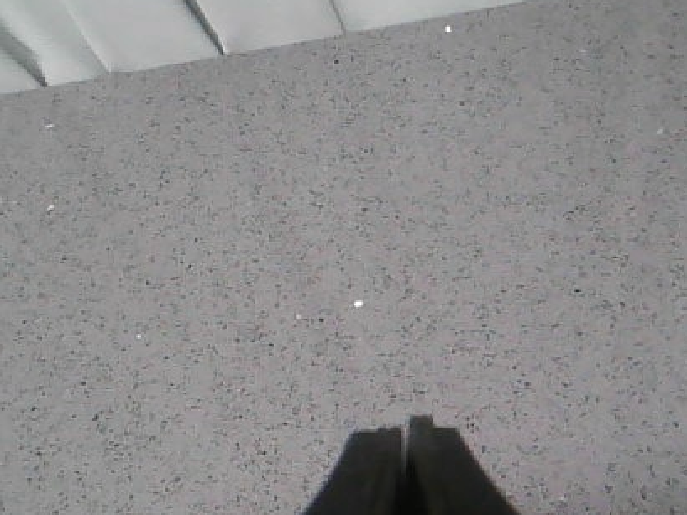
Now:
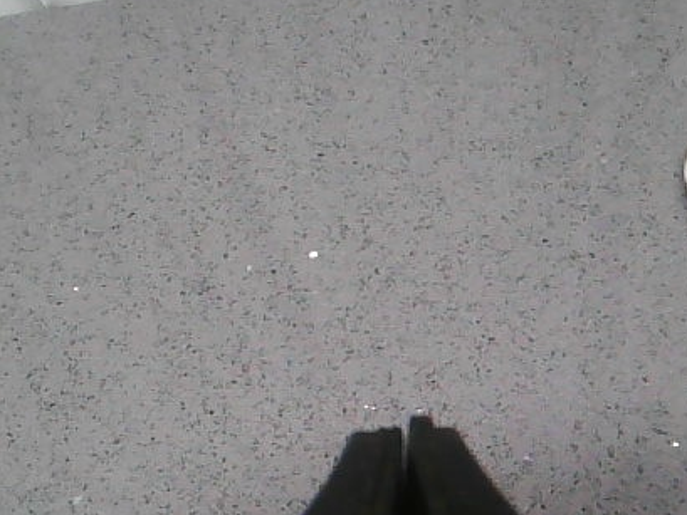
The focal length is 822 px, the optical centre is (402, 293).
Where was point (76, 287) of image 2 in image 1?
[139, 335]
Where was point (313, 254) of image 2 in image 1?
[358, 303]
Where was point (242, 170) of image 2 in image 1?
[291, 224]
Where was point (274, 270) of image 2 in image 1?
[322, 319]
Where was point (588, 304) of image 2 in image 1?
[620, 351]
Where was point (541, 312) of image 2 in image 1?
[575, 359]
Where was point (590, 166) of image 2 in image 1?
[620, 220]
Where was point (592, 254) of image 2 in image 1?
[622, 303]
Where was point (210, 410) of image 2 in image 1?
[263, 450]
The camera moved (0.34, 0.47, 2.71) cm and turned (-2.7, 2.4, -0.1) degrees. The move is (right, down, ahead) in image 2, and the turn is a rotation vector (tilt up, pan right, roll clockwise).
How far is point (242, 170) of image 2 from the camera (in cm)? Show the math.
Same point in image 1: (291, 224)
Lens distortion: small
With the camera's turn undone = (291, 224) rotated by (2.7, -2.4, 0.1) degrees = (255, 184)
Shift in y = 184 − 170 = 14 px
Pixels from centre = 184 − 293 = -109 px
Depth = (focal length × move down − pixels from centre × move ahead) / shift = (822 × 0.47 − (-109) × 2.71) / 14 = (386.34 − (-295.39)) / 14 = 681.73 / 14 = 48.7 cm
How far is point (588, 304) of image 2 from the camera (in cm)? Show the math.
Same point in image 1: (620, 351)
Lens distortion: small
With the camera's turn undone = (620, 351) rotated by (2.7, -2.4, 0.1) degrees = (583, 312)
Shift in y = 312 − 304 = 8 px, too small to triangulate
Estimated depth ≈ 40.3 cm
